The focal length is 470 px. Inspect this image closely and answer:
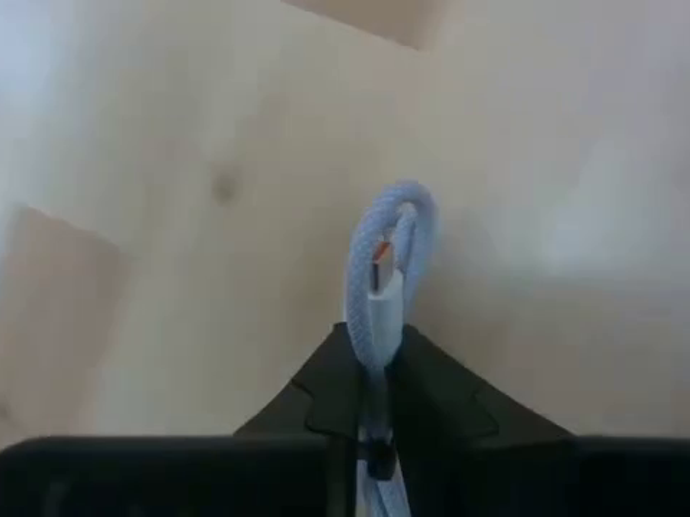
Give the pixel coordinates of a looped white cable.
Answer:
(385,273)

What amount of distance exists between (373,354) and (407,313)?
0.029m

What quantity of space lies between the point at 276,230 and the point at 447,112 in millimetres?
52

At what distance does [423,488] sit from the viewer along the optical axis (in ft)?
0.251

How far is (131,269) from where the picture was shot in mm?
125

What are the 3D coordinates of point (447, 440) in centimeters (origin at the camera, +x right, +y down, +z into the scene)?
(1.4, 2.5, 6.4)

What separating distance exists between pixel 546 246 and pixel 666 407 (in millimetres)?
48

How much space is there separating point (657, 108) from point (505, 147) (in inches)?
1.38

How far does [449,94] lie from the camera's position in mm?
115

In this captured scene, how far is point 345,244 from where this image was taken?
0.119m

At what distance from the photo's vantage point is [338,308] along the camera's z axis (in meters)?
0.120

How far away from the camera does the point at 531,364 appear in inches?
4.55

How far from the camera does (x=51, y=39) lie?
124 millimetres

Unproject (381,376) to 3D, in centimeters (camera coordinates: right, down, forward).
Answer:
(0.7, 2.3, 9.1)

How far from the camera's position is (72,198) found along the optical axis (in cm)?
12.5
